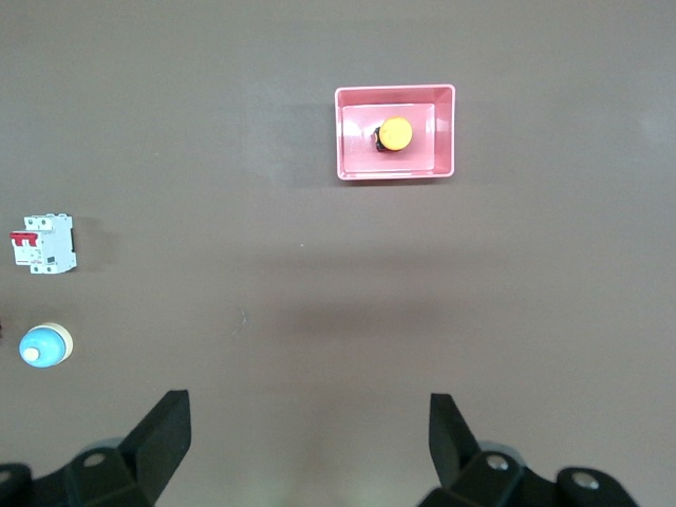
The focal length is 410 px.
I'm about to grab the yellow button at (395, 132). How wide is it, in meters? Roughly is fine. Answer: 0.04m
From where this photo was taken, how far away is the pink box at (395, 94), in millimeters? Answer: Close to 514mm.
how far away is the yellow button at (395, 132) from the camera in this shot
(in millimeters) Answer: It's about 485mm away.
